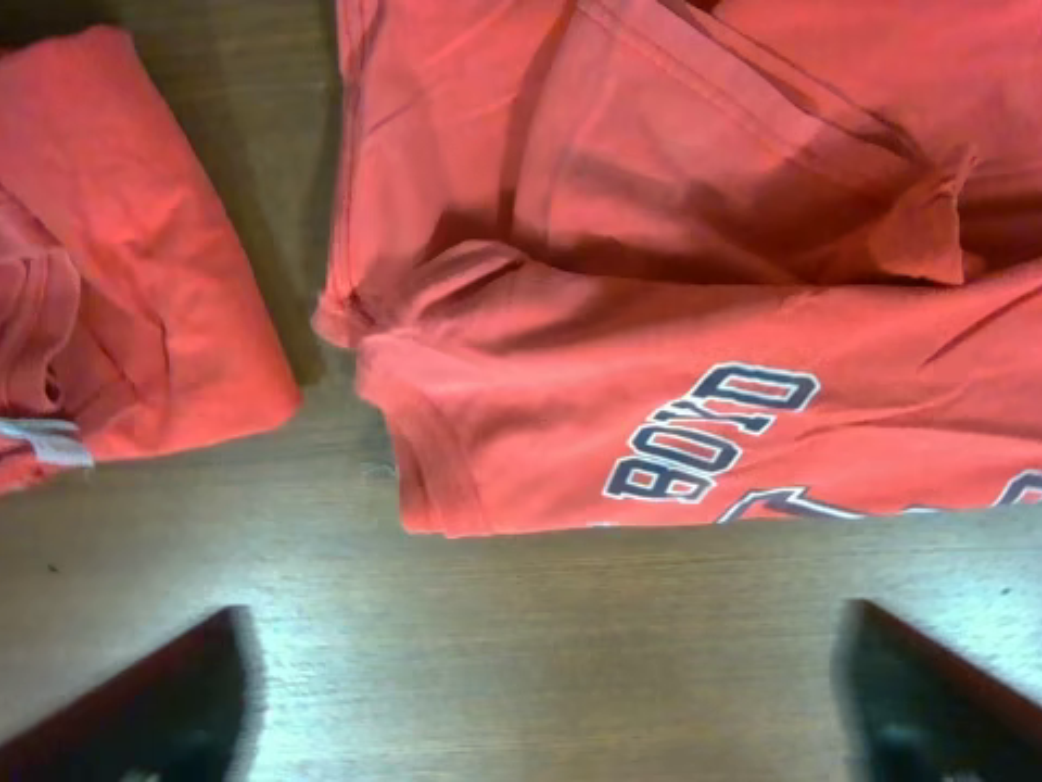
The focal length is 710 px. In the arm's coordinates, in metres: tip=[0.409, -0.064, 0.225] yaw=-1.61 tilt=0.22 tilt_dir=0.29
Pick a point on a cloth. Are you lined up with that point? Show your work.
Cloth: pixel (66, 329)
Going straight down, the gripper lands at: (585, 362)
Gap right in the image ≈ -0.223 m
Gap up in the image ≈ 0.006 m
Image right, in the arm's axes = (cos(yaw), sin(yaw)) = (cos(-1.61), sin(-1.61)) = (-0.039, -0.999)
Image up, in the arm's axes = (-sin(yaw), cos(yaw)) = (0.999, -0.039)
Move = gap right * image right + gap up * image up = -0.223 * (-0.039, -0.999) + 0.006 * (0.999, -0.039) = (0.015, 0.223) m
New position = tip + move = (0.409, -0.064) + (0.015, 0.223) = (0.424, 0.159) m
Distance to move = sqrt(0.015^2 + 0.223^2) = 0.224 m
Lined up (within 0.02 m)? 0.224 >= 0.02, so no
